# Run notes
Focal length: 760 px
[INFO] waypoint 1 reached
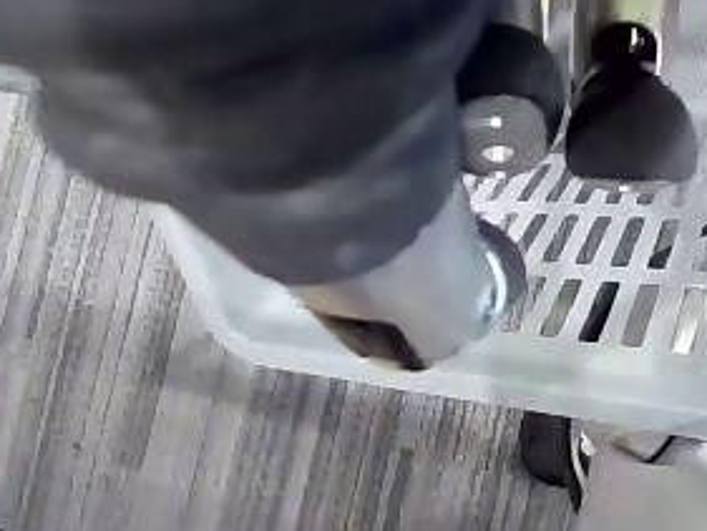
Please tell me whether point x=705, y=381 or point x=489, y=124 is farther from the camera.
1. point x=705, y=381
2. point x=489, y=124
1

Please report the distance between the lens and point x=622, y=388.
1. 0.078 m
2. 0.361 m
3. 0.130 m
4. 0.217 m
4

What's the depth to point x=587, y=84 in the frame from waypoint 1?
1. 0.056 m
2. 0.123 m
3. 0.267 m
2

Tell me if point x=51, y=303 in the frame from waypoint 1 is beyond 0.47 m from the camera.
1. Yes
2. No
1

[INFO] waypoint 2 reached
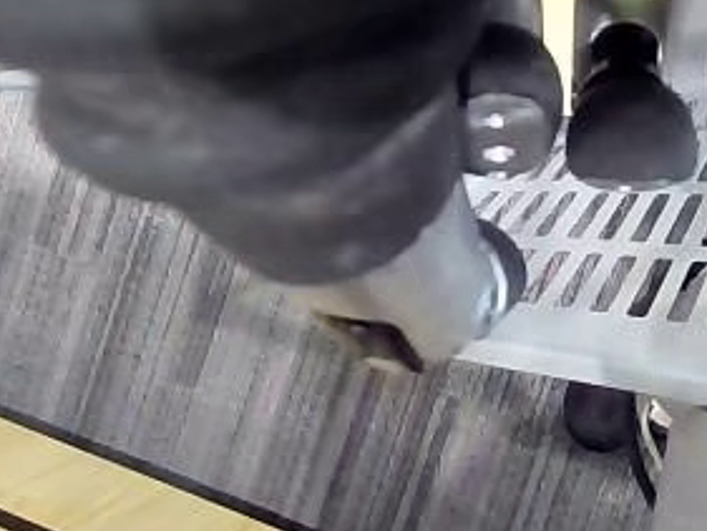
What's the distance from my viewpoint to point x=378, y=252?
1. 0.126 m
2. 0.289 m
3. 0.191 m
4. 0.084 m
4

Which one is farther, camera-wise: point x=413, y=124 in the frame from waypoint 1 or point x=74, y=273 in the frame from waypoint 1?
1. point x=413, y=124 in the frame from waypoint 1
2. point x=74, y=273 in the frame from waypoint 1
2

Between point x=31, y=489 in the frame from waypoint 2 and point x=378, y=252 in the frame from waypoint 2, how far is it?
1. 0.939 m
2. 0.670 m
2

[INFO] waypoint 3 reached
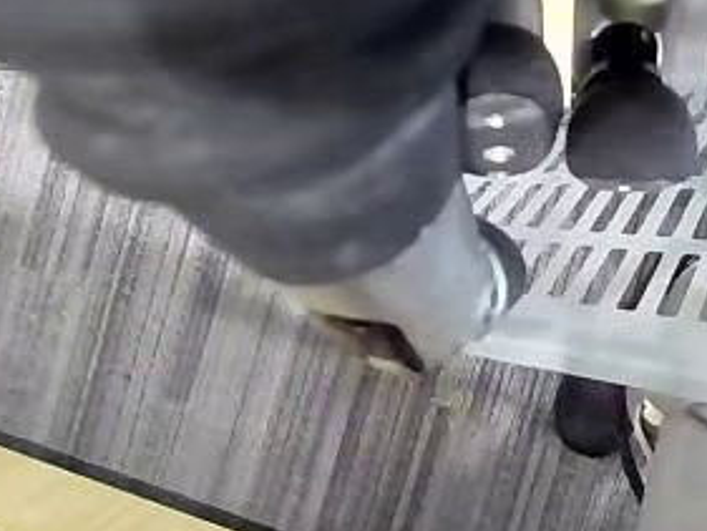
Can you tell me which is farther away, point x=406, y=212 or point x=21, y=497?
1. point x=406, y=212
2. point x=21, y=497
2

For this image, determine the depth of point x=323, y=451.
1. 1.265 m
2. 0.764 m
2

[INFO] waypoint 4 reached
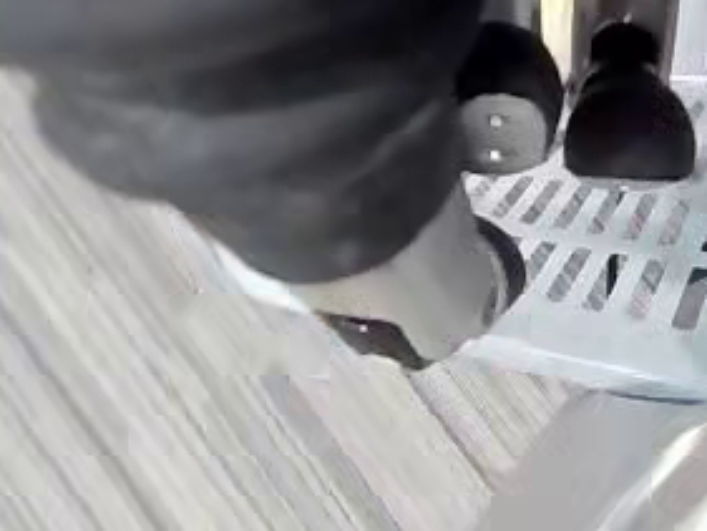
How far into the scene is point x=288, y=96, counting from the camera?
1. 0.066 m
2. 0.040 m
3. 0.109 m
1

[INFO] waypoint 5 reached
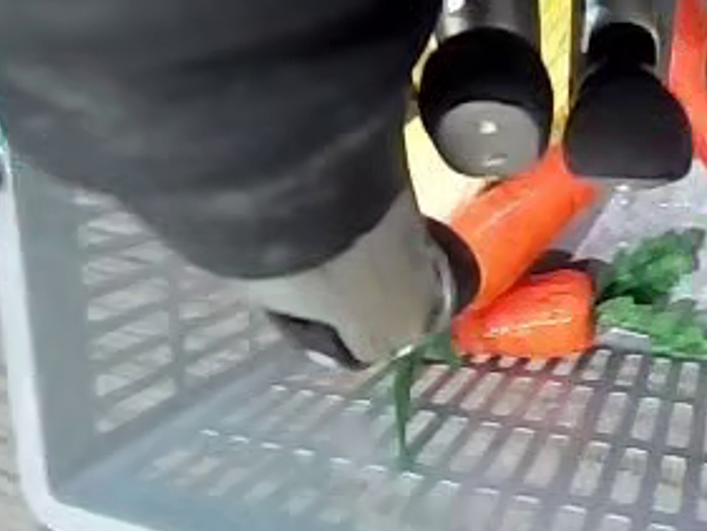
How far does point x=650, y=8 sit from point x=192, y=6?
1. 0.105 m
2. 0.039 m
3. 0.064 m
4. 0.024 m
1

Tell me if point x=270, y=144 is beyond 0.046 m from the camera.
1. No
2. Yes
2

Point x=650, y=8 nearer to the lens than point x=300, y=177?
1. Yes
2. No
2

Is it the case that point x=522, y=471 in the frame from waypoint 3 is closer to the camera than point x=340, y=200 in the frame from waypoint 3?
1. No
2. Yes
1

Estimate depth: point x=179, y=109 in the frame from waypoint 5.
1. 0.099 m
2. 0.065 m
2

